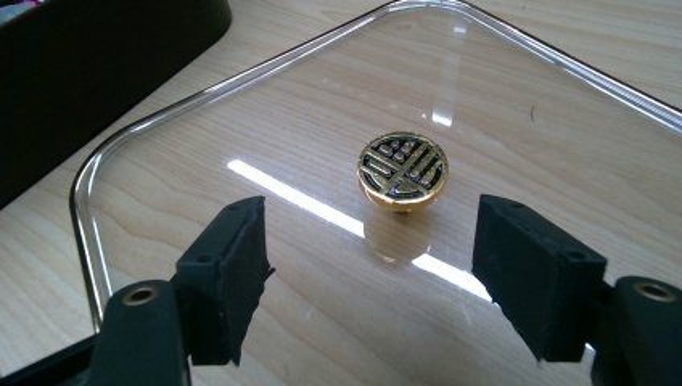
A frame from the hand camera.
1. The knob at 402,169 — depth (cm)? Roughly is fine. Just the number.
13
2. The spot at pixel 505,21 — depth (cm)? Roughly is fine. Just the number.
21
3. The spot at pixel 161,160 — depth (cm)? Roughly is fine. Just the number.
18
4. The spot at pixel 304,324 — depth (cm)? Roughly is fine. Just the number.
13
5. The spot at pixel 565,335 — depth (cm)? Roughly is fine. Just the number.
7
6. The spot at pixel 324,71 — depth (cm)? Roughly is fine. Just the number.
21
